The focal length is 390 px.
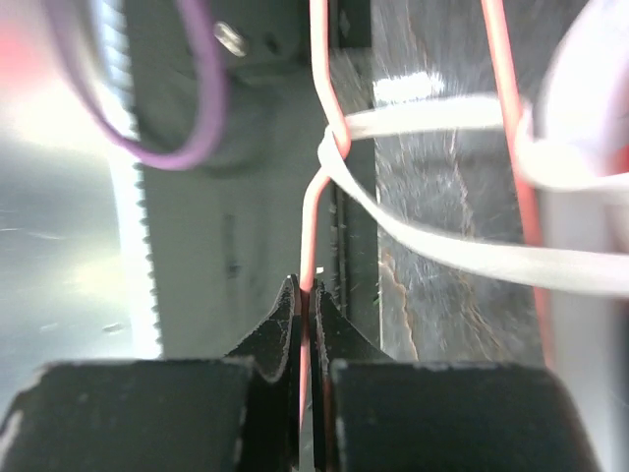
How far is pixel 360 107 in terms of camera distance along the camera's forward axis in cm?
19.3

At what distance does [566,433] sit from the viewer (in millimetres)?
31

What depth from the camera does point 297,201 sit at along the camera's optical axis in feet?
0.674

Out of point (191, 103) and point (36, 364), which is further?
point (36, 364)

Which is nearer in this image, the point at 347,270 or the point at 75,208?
the point at 347,270

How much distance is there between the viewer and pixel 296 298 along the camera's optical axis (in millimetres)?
122

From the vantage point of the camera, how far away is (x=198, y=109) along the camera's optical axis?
20.8 cm

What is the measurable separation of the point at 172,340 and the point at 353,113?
17.3 centimetres

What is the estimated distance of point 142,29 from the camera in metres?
0.208

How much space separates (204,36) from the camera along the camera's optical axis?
0.196 metres

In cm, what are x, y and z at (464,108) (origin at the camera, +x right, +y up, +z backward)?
(7.1, 6.0, -18.0)

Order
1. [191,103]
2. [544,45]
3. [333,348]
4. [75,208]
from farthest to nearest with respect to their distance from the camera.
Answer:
[75,208]
[191,103]
[544,45]
[333,348]

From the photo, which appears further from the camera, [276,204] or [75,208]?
[75,208]

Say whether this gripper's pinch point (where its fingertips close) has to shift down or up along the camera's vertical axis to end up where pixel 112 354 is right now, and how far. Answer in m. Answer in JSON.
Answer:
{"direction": "down", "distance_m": 0.057}

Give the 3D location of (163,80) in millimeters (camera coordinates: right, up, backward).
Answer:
(-82, 86, -209)

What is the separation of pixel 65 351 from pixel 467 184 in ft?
0.913

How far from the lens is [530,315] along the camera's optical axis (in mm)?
189

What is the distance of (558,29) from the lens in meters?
0.166

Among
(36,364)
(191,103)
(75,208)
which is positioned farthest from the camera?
(36,364)

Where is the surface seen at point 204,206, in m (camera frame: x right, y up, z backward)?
(-0.061, 0.017, -0.218)

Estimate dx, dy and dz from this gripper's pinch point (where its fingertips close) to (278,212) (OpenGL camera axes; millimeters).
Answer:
(-17, 34, -60)

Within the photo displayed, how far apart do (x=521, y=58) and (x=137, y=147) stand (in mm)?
203

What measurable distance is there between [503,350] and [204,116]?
19.9cm

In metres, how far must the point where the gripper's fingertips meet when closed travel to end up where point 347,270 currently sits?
0.064

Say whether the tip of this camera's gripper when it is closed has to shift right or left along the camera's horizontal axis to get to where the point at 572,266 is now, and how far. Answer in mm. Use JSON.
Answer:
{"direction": "right", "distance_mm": 57}

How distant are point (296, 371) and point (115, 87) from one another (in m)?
0.215

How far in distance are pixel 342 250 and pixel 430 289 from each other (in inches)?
1.98
